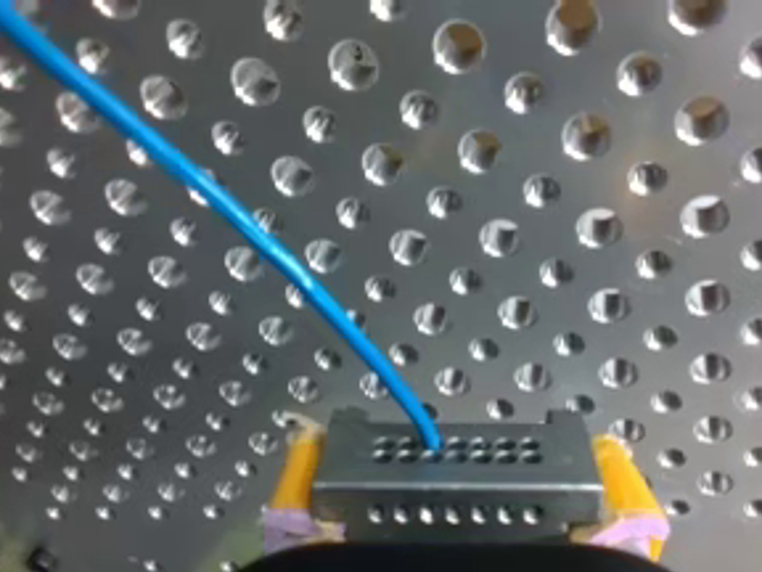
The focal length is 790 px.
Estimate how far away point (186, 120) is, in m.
0.159
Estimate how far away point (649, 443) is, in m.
0.199
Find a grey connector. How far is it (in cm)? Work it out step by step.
Pixel: (461, 493)
Edge pixels: (316, 479), (601, 479)
Apparent span = 601 - 316 = 285 px
Physical span ≈ 4.3 cm
Distance from the camera = focal length * physical span / apparent span = 790 * 4.3 / 285 = 11.9 cm
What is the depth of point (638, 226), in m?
0.158
